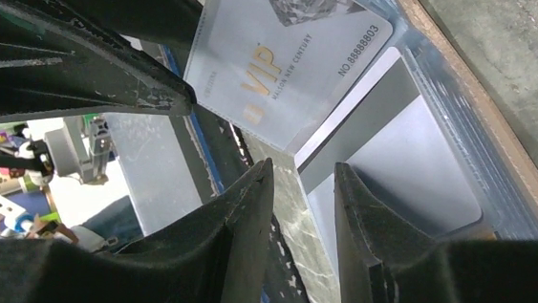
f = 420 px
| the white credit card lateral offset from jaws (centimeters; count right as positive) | -0.4 |
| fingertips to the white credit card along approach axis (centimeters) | 3.0 |
